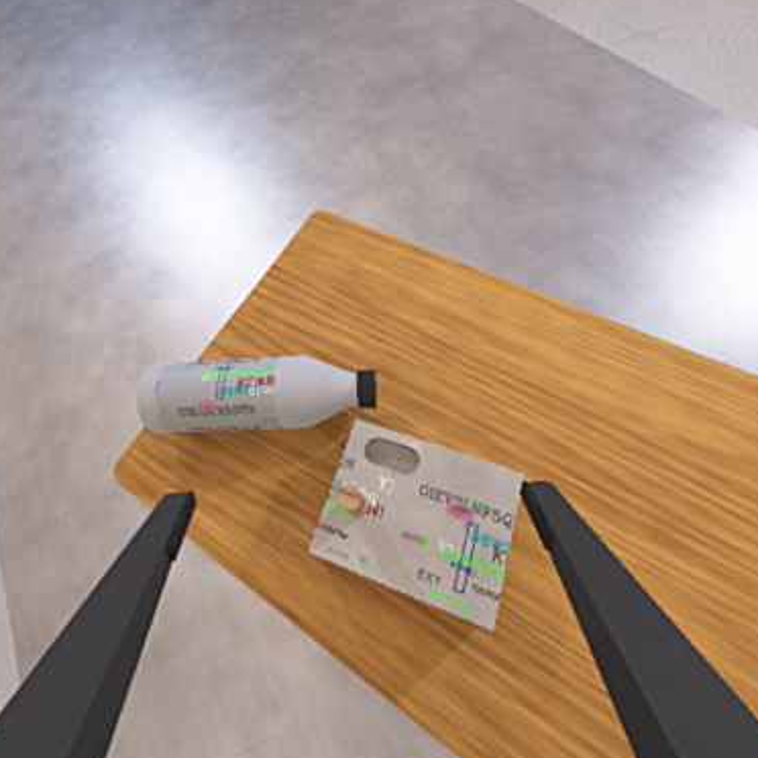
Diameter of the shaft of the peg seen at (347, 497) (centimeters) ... 1.5 centimetres
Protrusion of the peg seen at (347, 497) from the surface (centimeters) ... 5.2 centimetres
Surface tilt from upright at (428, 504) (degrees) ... 90°
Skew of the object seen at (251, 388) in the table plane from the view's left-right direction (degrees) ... 1°
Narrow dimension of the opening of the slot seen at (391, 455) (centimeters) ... 2.0 centimetres
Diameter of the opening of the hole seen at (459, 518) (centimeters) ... 1.6 centimetres
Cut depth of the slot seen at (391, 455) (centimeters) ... 1.0 centimetres
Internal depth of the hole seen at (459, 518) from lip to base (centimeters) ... 0.4 centimetres
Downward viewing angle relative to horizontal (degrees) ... 68°
